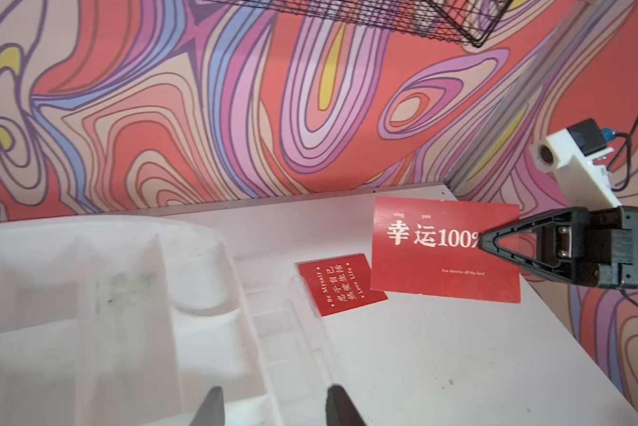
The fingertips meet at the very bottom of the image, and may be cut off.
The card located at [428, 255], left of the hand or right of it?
Right.
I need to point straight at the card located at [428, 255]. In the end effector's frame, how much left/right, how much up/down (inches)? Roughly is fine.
Right 6 inches, down 4 inches.
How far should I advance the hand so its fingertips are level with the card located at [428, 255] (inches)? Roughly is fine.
9 inches.
